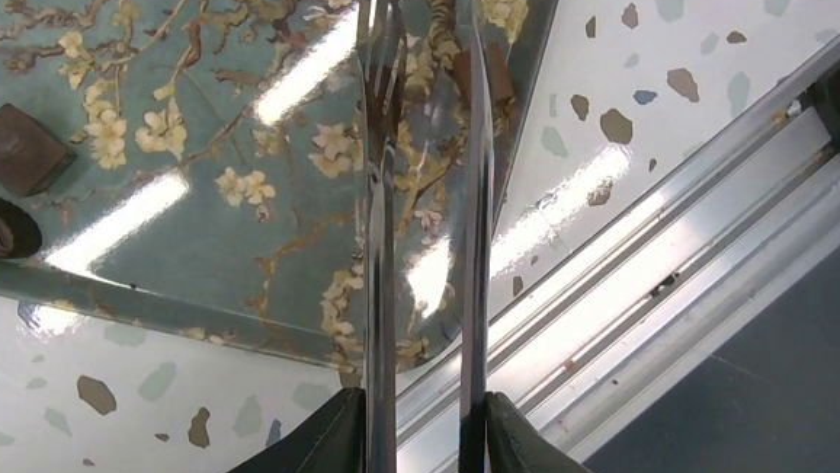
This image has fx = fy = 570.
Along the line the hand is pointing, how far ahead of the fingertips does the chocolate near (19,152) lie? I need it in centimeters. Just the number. 10.9
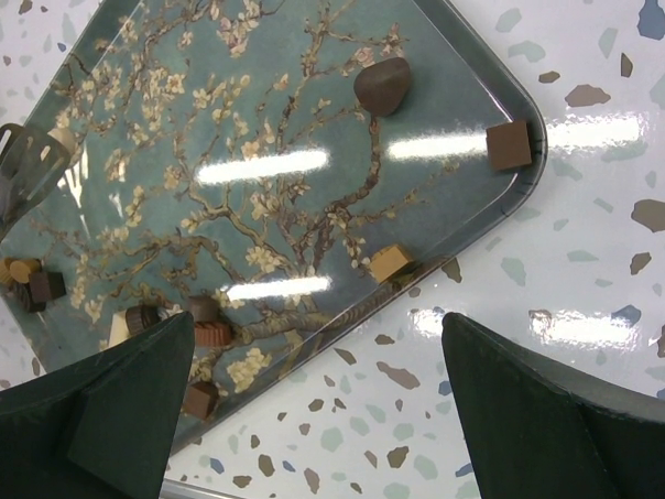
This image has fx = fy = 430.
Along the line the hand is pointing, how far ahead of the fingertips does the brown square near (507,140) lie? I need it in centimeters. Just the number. 12.0
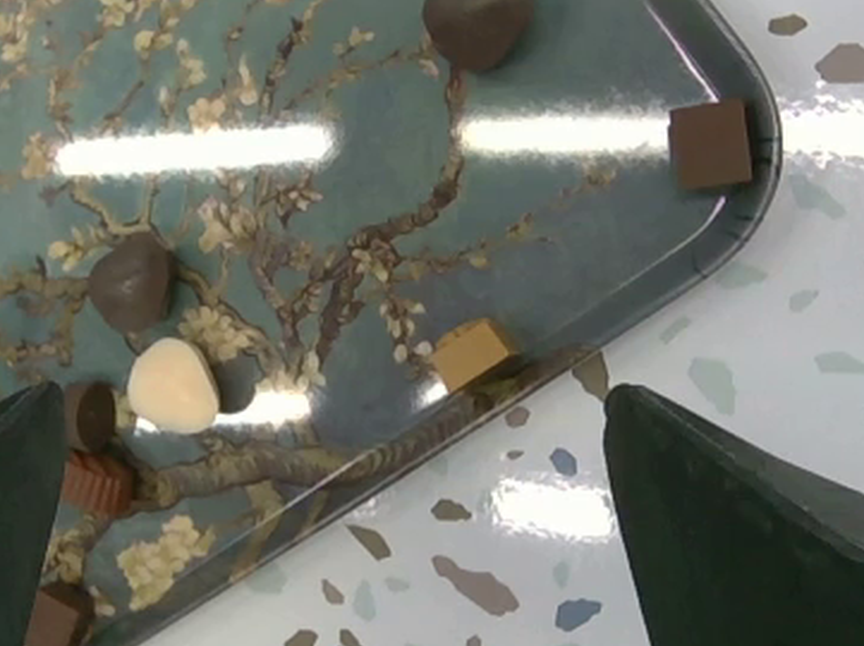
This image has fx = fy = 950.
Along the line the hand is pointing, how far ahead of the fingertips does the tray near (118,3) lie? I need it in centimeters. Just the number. 22.4
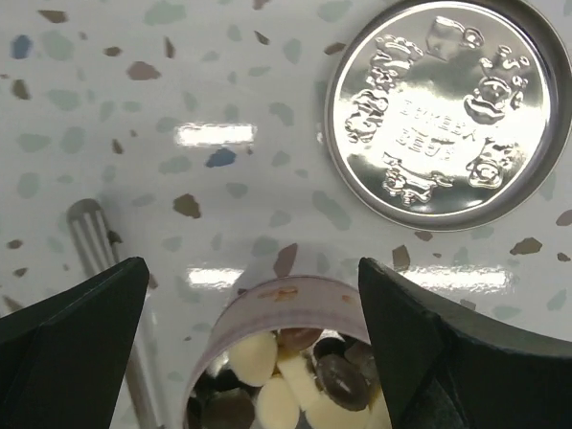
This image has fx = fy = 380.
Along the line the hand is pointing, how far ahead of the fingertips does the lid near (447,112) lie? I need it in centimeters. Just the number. 10.8
